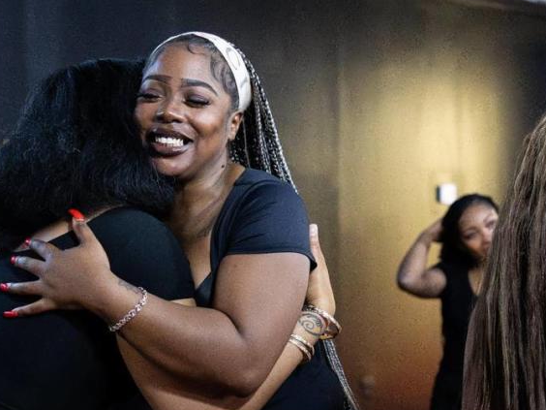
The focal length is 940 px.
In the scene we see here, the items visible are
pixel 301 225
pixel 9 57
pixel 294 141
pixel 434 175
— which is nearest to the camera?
pixel 301 225

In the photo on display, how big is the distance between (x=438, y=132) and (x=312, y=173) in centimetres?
117

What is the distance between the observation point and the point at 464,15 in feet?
19.2

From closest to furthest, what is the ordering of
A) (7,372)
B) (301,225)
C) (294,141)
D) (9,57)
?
(7,372)
(301,225)
(9,57)
(294,141)

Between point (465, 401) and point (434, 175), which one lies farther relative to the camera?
point (434, 175)

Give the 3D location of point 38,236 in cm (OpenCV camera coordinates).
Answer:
(-36, 5, 145)

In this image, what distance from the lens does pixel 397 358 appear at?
551 centimetres

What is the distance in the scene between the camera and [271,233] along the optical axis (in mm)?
1549

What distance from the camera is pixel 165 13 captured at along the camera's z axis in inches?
169

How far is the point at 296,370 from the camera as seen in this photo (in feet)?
5.56

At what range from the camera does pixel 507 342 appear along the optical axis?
63.3 inches

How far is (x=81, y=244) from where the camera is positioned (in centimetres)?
138

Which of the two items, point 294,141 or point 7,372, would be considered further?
point 294,141

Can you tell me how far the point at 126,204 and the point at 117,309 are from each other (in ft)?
0.65

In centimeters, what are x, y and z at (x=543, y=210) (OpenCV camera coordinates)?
(45, 1, 158)

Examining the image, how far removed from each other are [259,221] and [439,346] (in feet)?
14.8

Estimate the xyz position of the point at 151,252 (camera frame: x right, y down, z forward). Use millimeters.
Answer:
(-183, 71, 1414)

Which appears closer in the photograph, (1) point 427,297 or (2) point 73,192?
(2) point 73,192

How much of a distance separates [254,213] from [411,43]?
4147mm

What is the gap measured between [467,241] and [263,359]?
8.17 feet

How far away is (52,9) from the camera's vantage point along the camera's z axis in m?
3.92

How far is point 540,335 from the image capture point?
1567 millimetres

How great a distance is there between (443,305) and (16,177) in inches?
94.3
